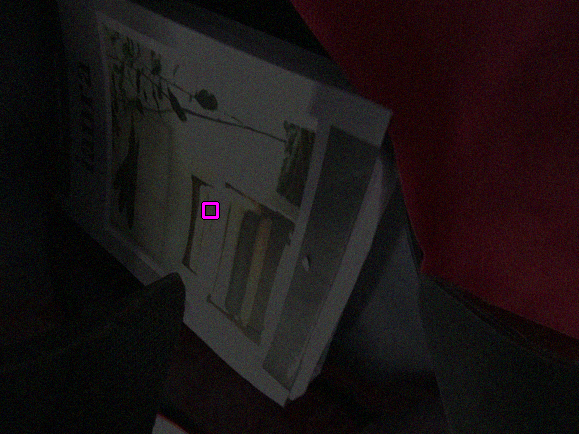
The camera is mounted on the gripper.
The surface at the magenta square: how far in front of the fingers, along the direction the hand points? 2.4 in in the pointing direction.
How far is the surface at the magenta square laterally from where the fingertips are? About 1.8 in left.
